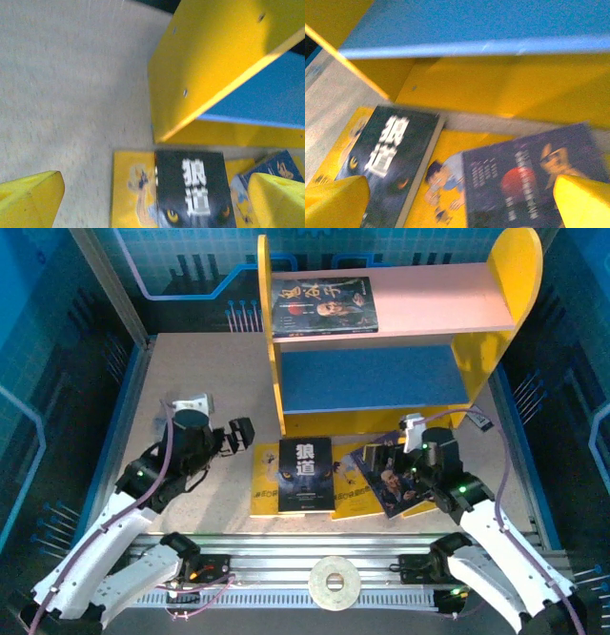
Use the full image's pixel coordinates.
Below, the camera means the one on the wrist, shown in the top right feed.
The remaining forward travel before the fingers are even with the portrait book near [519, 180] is 8.1 cm.
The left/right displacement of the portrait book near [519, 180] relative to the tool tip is 6.5 cm right.
